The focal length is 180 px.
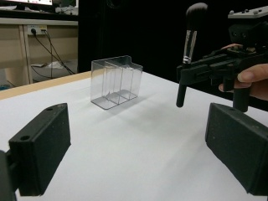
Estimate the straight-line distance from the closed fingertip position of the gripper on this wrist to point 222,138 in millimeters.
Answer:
47

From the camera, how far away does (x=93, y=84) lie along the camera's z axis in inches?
16.61

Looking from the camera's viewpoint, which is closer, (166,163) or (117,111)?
(166,163)

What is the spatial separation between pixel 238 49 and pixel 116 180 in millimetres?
274

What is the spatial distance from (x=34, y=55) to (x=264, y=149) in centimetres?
183.7

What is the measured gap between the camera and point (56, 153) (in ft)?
0.245

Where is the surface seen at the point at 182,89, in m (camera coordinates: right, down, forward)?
(0.075, -0.016, 0.290)

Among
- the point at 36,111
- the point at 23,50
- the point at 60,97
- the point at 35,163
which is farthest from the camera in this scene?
the point at 23,50

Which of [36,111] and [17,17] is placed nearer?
[36,111]

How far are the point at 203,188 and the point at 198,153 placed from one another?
0.252ft

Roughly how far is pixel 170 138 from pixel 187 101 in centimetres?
21.1

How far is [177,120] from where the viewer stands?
0.440 m

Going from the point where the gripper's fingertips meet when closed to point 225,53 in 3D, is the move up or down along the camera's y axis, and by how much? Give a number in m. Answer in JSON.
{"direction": "up", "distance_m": 0.086}

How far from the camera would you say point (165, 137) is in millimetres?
368

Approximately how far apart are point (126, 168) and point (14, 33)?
5.212ft

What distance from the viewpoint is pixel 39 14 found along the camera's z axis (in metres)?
1.381

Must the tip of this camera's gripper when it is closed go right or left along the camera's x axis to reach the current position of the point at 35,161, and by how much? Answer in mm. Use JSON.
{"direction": "left", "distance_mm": 37}

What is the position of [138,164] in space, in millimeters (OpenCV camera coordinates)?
(7, 103, 293)

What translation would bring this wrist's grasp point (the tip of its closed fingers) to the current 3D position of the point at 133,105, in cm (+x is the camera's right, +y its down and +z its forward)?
(-0.5, 0.7, 35.5)

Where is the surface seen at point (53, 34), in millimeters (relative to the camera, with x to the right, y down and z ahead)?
(-736, -605, 1625)

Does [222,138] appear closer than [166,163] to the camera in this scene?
Yes

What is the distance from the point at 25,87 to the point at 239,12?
53.3cm

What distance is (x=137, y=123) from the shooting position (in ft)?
1.303

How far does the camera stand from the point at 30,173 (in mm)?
61

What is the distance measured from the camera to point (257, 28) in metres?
0.258

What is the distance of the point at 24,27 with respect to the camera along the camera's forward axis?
1.424 m

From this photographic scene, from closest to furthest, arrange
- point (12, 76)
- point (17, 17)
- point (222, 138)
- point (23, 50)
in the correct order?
point (222, 138) → point (17, 17) → point (23, 50) → point (12, 76)
